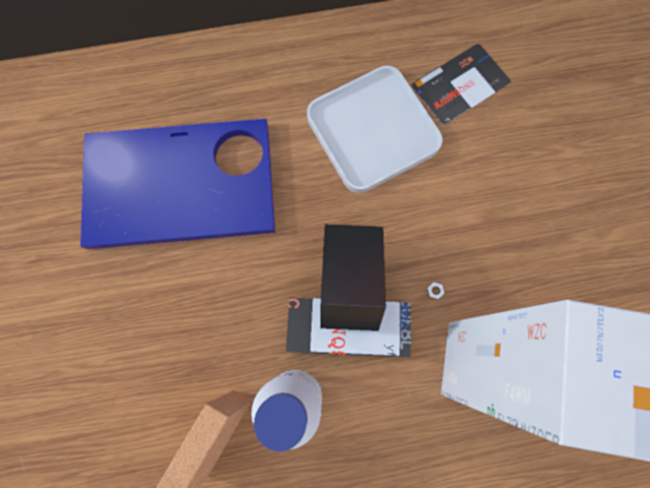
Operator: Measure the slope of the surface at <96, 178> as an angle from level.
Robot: 0°
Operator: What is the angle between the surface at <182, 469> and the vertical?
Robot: 90°
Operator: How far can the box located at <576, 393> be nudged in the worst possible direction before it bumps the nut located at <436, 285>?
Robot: 2.3 cm
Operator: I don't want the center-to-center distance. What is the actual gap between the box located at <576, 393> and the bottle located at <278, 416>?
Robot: 10.1 cm
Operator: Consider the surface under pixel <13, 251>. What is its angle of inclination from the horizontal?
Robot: 0°
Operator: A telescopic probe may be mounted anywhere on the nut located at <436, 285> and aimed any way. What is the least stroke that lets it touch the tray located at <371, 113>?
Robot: 10.4 cm
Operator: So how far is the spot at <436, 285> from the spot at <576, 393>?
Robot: 20.4 cm
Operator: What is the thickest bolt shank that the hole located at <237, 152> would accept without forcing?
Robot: 4.6 cm
